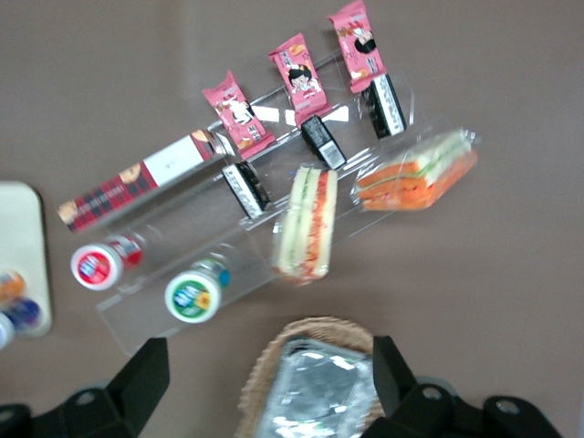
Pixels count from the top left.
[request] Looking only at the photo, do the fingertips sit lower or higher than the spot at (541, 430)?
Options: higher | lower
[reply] higher
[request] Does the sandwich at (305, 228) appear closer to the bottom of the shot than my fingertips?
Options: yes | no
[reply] no
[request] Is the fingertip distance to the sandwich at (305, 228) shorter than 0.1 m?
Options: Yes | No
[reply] No
